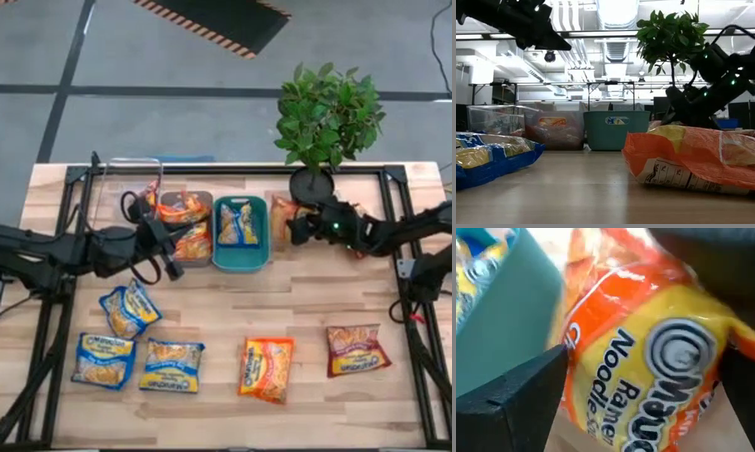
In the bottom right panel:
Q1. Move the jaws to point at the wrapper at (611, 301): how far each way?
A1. 1.6 cm left / 2.8 cm up

